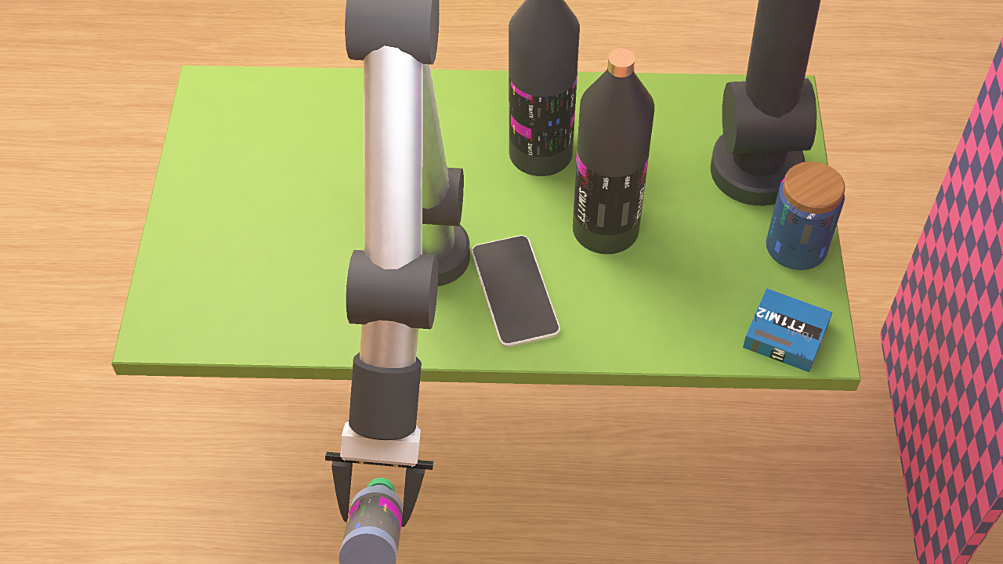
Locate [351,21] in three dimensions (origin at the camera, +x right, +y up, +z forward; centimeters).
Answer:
(-13.6, 23.5, 119.0)

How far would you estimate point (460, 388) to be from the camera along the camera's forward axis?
2.39m

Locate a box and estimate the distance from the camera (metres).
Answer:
(787,330), 1.605 metres

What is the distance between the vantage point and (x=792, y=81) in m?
1.61

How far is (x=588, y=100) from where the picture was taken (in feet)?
5.01

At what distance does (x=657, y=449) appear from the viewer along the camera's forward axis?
2.31 metres

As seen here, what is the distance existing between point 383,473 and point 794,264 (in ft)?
3.00

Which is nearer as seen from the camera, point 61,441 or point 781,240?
point 781,240

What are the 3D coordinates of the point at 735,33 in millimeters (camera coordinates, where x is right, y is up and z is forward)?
(518, 551, 2915)

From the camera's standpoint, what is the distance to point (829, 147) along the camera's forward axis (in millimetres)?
2718

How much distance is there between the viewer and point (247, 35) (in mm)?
2921

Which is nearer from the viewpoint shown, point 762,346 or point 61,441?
point 762,346

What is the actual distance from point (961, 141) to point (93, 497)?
1542mm

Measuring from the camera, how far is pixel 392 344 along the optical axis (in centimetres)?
124.1

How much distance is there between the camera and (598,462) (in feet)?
7.54

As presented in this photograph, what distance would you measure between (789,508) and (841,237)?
1.993 ft

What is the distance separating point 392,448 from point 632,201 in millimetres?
514

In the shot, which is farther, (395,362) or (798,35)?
(798,35)
